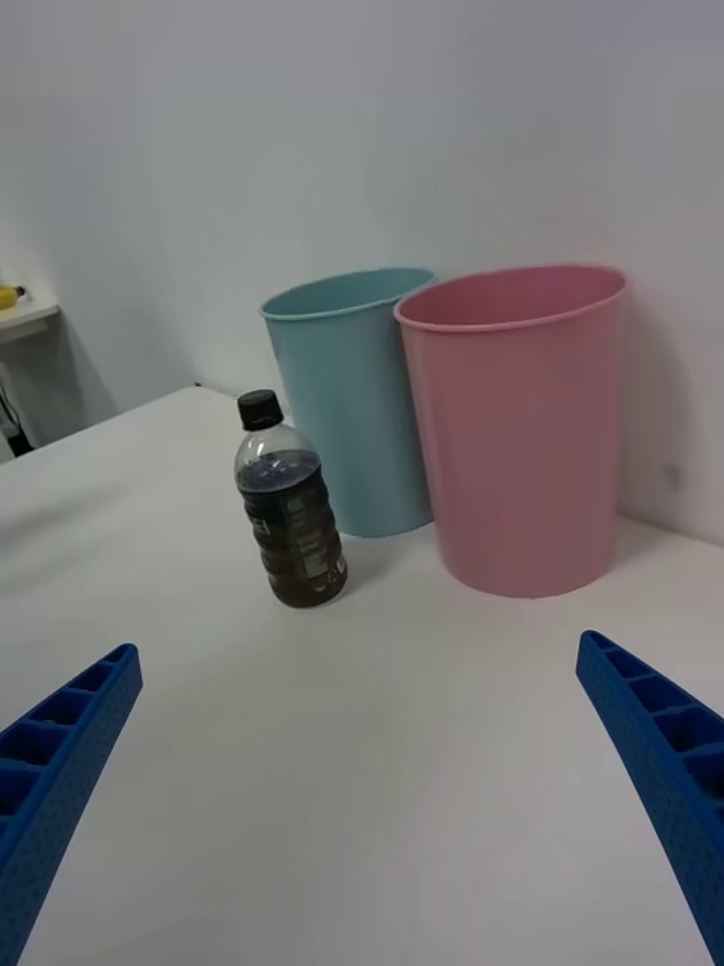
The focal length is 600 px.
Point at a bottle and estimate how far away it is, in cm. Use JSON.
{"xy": [291, 521], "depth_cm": 45.9}
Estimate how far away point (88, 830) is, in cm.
36.1
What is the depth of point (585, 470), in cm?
41.4
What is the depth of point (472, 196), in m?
0.508
